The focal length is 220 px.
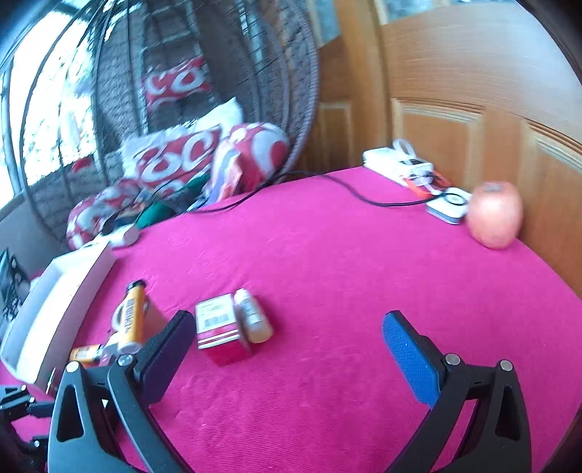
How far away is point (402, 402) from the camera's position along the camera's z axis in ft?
0.367

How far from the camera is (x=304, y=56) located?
42.6cm

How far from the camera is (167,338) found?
7.8cm

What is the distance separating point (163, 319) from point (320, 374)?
14.7 centimetres

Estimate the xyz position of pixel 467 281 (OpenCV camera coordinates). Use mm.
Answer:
(185, 38, 175)

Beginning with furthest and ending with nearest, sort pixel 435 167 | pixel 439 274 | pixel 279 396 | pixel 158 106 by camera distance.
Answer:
pixel 158 106 > pixel 435 167 > pixel 439 274 > pixel 279 396

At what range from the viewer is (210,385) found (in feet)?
0.489

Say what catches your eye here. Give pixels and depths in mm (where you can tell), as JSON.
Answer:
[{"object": "red-and-white box", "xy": [219, 329], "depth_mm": 158}, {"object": "small pale bottle", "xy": [253, 314], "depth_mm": 182}, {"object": "apple", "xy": [495, 215]}]

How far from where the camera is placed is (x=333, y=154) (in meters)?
0.708

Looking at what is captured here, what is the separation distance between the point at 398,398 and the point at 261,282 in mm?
177

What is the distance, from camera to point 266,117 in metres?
0.734

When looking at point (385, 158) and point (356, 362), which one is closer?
point (356, 362)

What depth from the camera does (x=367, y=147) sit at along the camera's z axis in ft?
1.690

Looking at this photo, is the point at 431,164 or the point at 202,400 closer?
the point at 202,400

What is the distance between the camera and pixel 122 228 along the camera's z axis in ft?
1.237

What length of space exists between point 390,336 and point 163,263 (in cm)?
31.8

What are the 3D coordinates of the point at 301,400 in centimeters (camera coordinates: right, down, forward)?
(0.9, 11.1, 13.2)

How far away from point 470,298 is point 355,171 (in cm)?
36.6
